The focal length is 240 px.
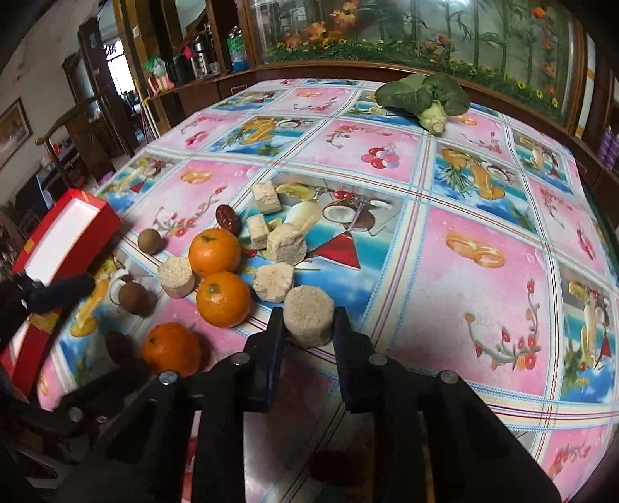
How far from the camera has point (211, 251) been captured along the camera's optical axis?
138 mm

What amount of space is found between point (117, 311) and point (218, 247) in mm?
114

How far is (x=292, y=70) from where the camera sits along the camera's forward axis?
101.8cm

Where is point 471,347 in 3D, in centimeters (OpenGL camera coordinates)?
(9.8, -5.5, -10.8)

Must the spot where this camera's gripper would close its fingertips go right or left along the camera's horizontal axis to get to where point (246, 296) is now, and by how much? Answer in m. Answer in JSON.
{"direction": "left", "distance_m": 0.034}

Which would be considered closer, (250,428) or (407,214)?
(250,428)

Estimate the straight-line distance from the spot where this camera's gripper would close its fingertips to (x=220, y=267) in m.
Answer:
0.063

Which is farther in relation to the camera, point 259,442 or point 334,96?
point 334,96

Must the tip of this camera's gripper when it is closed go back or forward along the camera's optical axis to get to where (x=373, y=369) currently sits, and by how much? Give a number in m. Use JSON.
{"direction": "back", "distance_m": 0.055}

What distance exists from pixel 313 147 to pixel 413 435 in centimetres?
27.4

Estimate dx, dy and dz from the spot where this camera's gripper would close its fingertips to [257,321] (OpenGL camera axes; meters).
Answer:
(-0.031, -0.003, -0.007)

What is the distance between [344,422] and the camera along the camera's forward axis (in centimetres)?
9.7

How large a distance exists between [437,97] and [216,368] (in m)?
0.384

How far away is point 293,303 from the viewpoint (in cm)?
11.2

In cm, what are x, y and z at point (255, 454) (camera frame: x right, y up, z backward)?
(-2.6, -10.1, -8.8)

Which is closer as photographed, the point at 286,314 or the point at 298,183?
the point at 286,314

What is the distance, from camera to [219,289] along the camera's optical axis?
121mm

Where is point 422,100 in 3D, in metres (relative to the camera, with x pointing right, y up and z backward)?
(0.157, 0.212, -0.246)

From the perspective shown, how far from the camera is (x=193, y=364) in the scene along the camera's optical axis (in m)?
0.111

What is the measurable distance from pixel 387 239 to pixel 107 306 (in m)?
0.238

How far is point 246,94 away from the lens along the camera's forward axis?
0.453 meters

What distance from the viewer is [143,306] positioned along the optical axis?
0.447 feet

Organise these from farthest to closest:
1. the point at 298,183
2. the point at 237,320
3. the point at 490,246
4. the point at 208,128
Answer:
the point at 208,128
the point at 298,183
the point at 490,246
the point at 237,320

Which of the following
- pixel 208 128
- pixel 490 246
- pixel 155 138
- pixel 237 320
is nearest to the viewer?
pixel 237 320

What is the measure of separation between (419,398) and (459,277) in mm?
104

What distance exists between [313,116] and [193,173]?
0.199 meters

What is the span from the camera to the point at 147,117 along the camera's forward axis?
1477 millimetres
